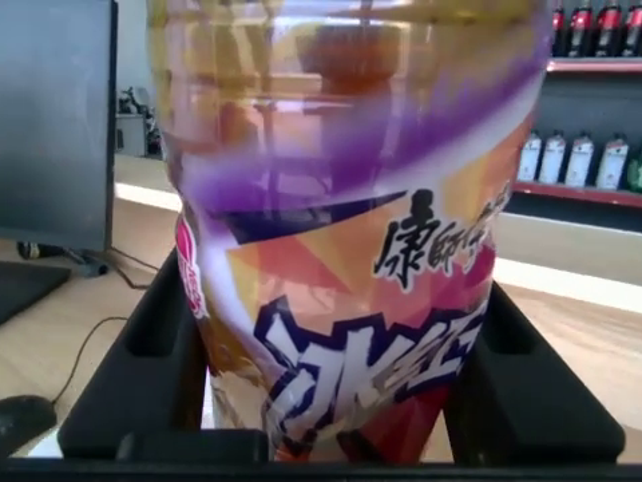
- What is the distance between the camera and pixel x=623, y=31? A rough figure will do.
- About 140 cm
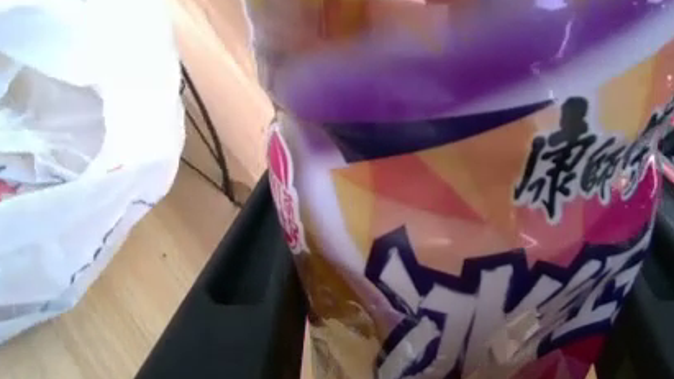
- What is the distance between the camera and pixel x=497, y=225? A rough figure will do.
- About 6 cm
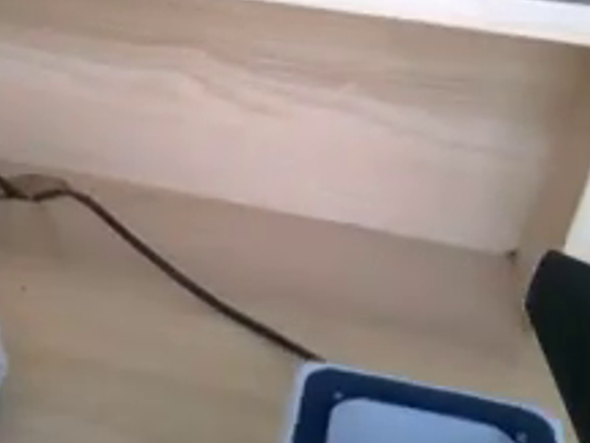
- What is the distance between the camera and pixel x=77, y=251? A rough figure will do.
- About 49 cm
